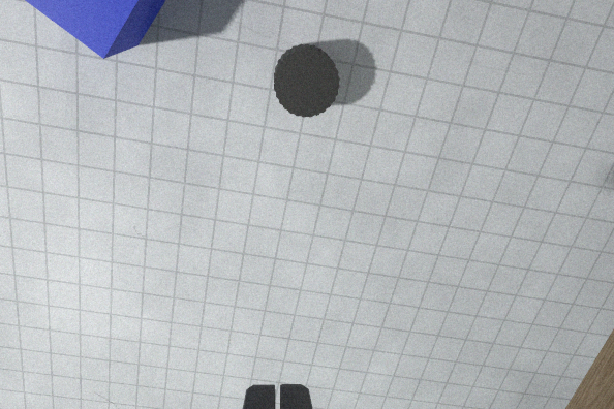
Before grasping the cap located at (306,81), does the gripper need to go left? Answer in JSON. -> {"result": false}
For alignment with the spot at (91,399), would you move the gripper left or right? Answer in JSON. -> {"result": "left"}
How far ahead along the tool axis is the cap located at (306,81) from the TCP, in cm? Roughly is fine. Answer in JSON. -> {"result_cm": 12}
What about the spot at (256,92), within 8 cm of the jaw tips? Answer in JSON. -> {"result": false}
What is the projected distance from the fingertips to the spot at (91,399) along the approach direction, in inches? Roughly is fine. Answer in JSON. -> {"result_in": 5}
